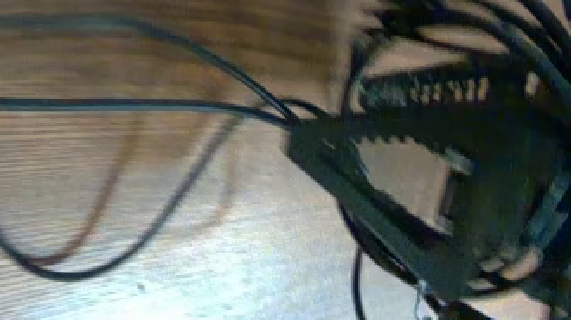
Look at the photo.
Determine whether the point at [258, 268] is located at a distance greater than 22 in from the camera.
Answer:
No
Determine whether the point at [70, 153] is located at a distance greater than 4.7 in from the camera.
Answer:
Yes
Determine whether the point at [70, 286] is located at a distance greater than 3.7 in from the camera.
Answer:
Yes
Determine whether the point at [47, 130] is located at a distance greater than 10 in from the camera.
Answer:
No
